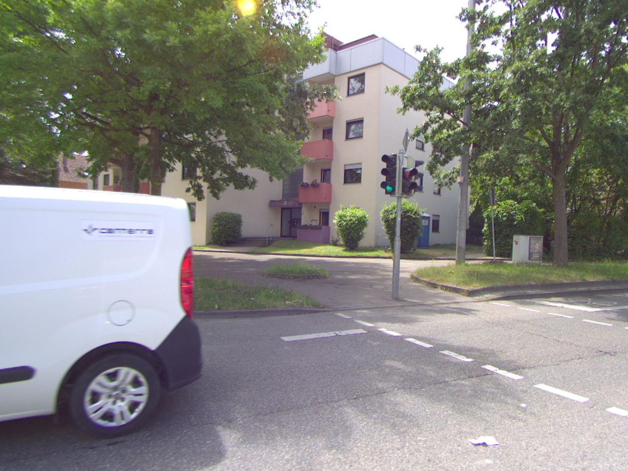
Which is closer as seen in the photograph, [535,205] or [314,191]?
[535,205]

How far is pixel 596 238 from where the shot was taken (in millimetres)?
22308

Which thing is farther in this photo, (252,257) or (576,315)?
(576,315)

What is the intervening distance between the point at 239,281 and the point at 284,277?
8557 millimetres

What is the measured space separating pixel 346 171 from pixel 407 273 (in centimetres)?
1587

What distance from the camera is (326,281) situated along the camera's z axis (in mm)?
11784

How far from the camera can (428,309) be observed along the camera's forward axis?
27.5 ft

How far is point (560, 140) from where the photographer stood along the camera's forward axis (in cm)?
1536

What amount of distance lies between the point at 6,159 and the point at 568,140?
40137mm

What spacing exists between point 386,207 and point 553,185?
28.5ft

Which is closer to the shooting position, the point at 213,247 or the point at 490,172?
the point at 213,247

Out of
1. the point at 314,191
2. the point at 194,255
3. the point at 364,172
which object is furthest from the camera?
the point at 314,191

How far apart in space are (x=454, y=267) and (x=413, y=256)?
7804 millimetres

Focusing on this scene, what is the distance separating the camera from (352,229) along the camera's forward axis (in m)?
22.8

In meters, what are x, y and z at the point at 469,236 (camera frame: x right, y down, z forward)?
(12.65, 0.08, 33.68)

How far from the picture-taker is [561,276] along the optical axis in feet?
39.0

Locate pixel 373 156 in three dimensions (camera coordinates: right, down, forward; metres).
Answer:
(3.58, -4.57, 25.19)

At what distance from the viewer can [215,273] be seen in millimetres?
3431

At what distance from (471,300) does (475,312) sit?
174 cm

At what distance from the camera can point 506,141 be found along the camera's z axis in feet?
38.1

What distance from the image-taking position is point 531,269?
12.8 m

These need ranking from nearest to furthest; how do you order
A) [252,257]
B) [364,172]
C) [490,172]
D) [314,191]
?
[252,257]
[490,172]
[364,172]
[314,191]

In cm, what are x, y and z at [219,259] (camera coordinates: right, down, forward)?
(-78, 19, 346)
